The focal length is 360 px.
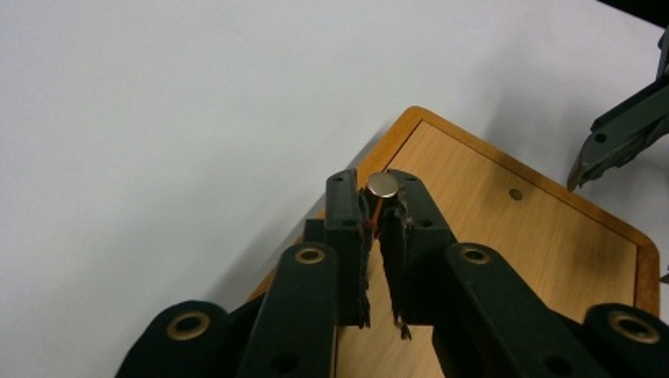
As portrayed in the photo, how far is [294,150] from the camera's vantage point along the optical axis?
0.165 metres

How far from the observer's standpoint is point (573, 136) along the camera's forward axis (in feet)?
0.685

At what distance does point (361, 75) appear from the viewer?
205 mm

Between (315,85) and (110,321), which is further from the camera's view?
(315,85)

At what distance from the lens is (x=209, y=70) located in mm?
185

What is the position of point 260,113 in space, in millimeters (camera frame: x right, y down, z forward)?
(-36, -37, 175)

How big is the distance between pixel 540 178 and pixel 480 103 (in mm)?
74

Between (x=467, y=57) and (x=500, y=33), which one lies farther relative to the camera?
(x=500, y=33)

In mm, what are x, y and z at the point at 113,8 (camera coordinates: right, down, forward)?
(-126, -103, 201)

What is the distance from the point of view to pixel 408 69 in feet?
0.713

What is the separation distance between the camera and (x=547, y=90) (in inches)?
9.10

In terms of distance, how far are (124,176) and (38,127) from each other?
4.5 cm

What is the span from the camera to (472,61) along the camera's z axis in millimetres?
235

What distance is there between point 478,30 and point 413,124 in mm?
154

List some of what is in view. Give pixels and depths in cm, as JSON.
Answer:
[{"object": "small round-headed metal peg", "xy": [382, 184], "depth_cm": 7.6}, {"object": "board", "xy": [514, 238], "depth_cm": 13.3}]

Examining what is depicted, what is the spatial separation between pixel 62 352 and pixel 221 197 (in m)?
0.069

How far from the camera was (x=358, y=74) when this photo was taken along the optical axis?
0.673 feet

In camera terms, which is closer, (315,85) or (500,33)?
(315,85)
